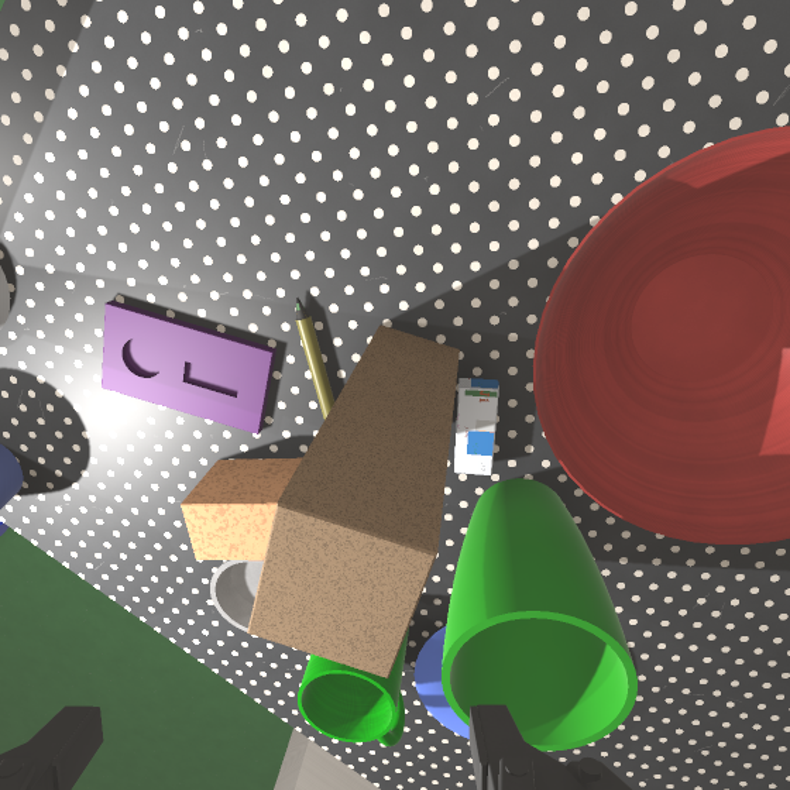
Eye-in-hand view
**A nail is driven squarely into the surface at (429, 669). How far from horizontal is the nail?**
Around 67°.

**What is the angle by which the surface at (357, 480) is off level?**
Around 90°.

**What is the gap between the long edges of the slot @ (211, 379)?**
Around 0.6 in.

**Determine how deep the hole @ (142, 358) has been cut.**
Around 0.2 in.

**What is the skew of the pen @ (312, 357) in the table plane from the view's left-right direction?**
Around 77°.

